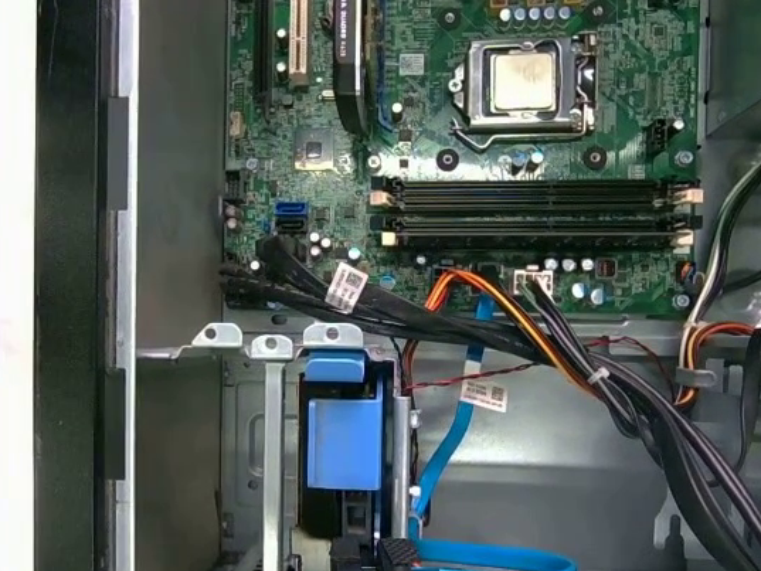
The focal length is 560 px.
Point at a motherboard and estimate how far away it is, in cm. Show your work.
Position in the image: (505, 140)
Edges: (227, 158), (696, 158)
Size in pixels = 696 − 227 = 469 px
Physical size ≈ 24.4 cm
Distance = focal length × physical size / size in pixels = 560 × 24.4 / 469 = 29.1 cm
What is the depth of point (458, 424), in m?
0.256
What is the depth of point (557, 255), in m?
0.284
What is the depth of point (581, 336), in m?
0.298
